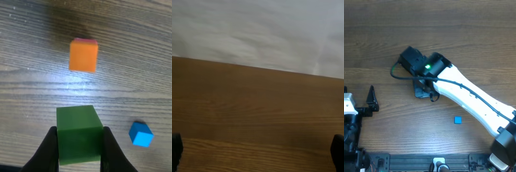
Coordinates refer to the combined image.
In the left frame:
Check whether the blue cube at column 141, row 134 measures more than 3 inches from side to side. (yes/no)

no

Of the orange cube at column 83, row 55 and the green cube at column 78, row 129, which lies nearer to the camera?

the green cube

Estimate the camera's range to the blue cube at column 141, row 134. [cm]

24.2 centimeters

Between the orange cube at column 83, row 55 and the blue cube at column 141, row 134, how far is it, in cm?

16.1 centimeters

